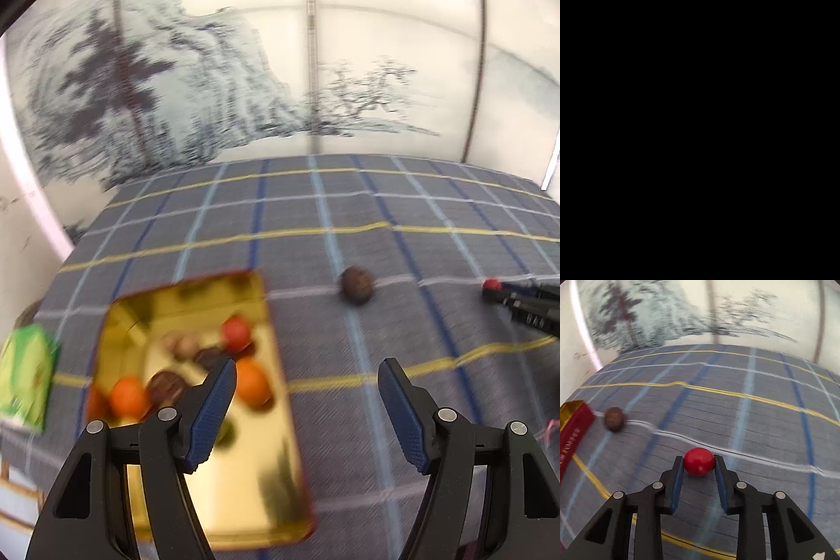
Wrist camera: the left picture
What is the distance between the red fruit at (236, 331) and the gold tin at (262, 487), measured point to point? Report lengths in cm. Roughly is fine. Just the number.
14

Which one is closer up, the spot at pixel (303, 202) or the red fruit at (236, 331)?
red fruit at (236, 331)

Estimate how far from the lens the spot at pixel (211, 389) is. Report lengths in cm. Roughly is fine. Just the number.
9

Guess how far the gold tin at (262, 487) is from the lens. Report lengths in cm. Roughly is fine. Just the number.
16

